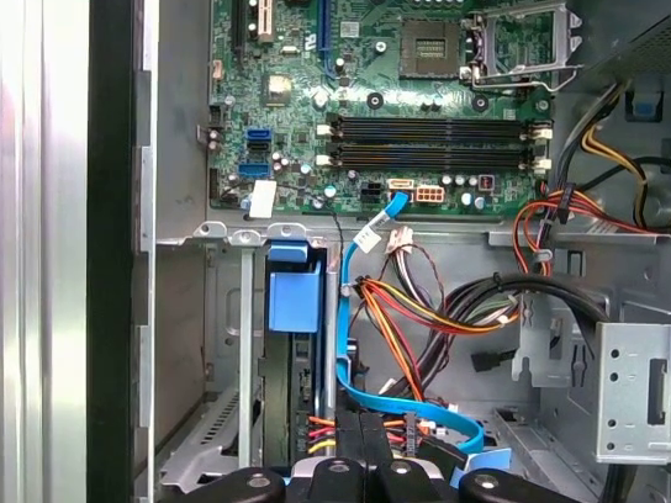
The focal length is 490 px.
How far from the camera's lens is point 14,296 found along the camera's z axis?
38.1 cm

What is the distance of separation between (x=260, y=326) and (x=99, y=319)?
0.069 m

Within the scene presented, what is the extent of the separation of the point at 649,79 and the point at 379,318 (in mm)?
242

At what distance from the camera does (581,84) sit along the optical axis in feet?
1.100

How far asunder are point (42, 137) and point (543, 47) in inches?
15.04

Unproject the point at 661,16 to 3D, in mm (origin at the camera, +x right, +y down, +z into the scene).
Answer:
(160, -115, 236)

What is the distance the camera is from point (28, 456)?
0.385 m

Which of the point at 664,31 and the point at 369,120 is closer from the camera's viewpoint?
the point at 664,31

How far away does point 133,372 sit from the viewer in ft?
0.675

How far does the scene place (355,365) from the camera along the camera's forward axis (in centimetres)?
34.9

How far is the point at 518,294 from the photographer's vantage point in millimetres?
323

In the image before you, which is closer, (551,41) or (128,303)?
(128,303)

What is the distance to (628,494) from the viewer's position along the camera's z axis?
0.240 metres

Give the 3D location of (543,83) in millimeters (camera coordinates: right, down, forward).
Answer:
(141, -114, 328)

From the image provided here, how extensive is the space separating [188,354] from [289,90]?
0.198 meters

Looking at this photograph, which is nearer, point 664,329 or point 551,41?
point 664,329

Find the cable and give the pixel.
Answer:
(348, 313)

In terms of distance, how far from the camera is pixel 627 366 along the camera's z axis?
0.207 metres

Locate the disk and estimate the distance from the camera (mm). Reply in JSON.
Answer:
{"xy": [301, 387], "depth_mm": 223}
